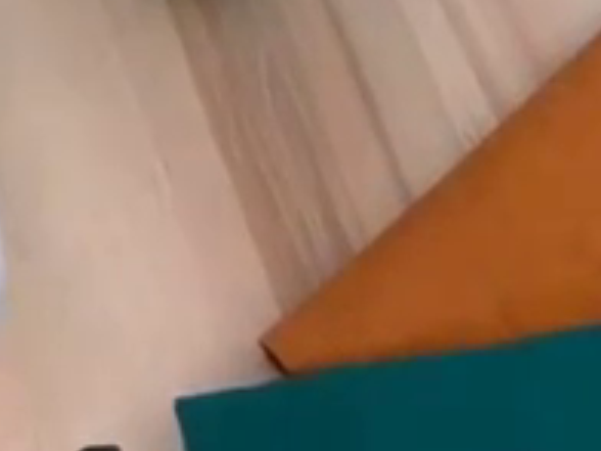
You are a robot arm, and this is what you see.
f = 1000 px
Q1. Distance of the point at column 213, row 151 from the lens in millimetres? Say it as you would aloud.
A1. three hundred twenty-one millimetres

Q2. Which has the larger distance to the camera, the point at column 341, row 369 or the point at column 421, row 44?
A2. the point at column 421, row 44

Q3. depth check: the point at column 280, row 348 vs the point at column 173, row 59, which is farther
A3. the point at column 173, row 59

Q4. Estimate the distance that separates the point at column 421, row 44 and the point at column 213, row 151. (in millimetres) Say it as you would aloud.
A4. seventy-nine millimetres

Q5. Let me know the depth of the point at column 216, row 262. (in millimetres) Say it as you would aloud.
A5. three hundred nine millimetres

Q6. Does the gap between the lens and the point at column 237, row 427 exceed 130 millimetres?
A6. yes

